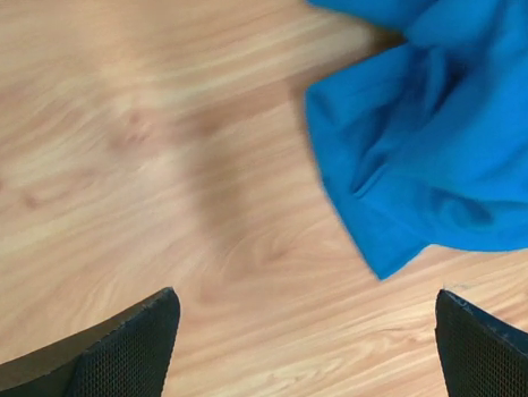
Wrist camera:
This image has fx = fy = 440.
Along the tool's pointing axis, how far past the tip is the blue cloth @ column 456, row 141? 88 millimetres
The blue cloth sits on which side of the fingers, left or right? right
